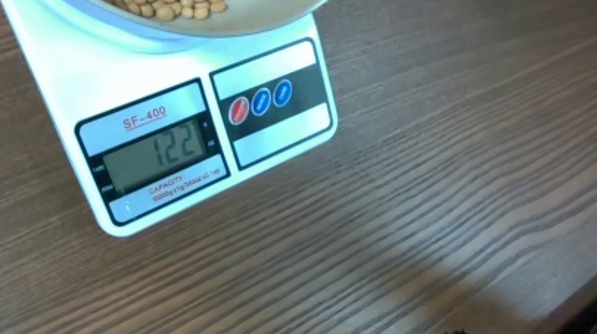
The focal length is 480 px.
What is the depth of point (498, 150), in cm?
37.0
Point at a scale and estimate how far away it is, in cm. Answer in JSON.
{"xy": [184, 112], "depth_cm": 24.4}
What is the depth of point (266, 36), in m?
0.257
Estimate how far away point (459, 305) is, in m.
0.363
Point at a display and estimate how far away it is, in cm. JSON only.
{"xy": [146, 161], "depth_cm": 24.0}
